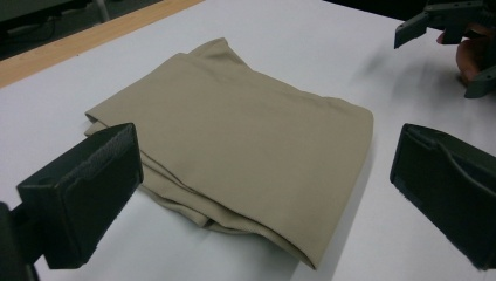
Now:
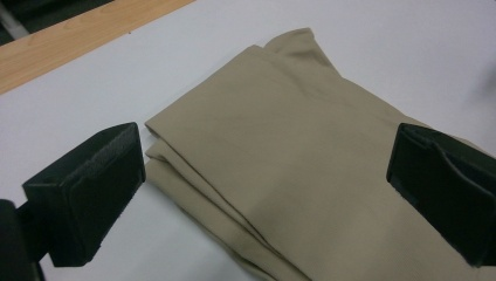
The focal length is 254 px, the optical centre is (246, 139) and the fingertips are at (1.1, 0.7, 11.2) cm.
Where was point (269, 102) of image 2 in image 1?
[191, 90]
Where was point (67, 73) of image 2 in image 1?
[19, 87]
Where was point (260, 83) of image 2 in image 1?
[184, 78]
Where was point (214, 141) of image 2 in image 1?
[144, 119]
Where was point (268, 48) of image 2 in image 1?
[192, 54]
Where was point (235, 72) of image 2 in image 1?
[164, 71]
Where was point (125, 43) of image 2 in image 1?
[75, 62]
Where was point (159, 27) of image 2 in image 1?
[104, 49]
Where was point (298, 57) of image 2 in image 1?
[216, 59]
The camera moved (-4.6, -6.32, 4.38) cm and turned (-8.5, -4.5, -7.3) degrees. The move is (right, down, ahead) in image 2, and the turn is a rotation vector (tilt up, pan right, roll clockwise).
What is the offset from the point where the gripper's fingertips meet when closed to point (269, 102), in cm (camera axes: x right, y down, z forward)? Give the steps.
Same point in image 1: (191, 90)
Lens distortion: small
With the camera's turn undone = (191, 90) rotated by (8.5, 4.5, 7.3) degrees = (219, 45)
Parallax in y = 45 − 102 = -57 px
Pixels from centre = 45 − 139 = -94 px
Depth = (focal length × move down − pixels from centre × move ahead) / parallax = (254 × (-6.32) − (-94) × 4.38) / (-57) = (-1605.28 − (-411.72)) / (-57) = -1193.56 / (-57) = 20.9 cm
Right of the camera = (x − centre x) × depth / focal length = (269 − 246) × 20.9 / 254 = 1.9 cm
Down from the camera = (y − centre y) × depth / focal length = (102 − 139) × 20.9 / 254 = -3.0 cm
From the fingertips = (right, down, depth) − fingertips = (1.9, -3.0, 20.9) − (1.1, 0.7, 11.2) = (0.8, -3.7, 9.7) cm
Between the fingers? no
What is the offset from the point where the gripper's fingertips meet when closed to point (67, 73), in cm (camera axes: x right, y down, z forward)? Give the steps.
Same point in image 1: (19, 87)
Lens distortion: small
With the camera's turn undone = (19, 87) rotated by (8.5, 4.5, 7.3) degrees = (53, 24)
Parallax in y = 24 − 73 = -49 px
Pixels from centre = 24 − 139 = -115 px
Depth = (focal length × move down − pixels from centre × move ahead) / parallax = (254 × (-6.32) − (-115) × 4.38) / (-49) = (-1605.28 − (-503.7)) / (-49) = -1101.58 / (-49) = 22.5 cm
Right of the camera ≈ -16.1 cm
Down from the camera ≈ -5.9 cm
From the fingertips = (right, down, depth) − fingertips = (-16.1, -5.9, 22.5) − (1.1, 0.7, 11.2) = (-17.2, -6.6, 11.3) cm
Between the fingers? no
